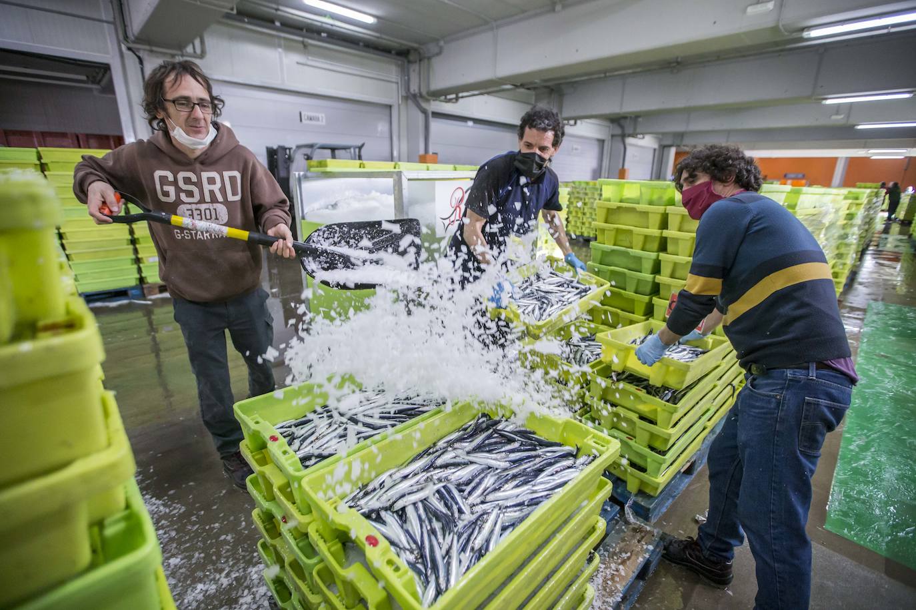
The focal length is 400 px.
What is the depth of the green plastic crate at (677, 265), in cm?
335.3
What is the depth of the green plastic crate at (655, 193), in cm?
336.4
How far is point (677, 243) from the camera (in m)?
3.25
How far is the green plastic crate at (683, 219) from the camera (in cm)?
320.7
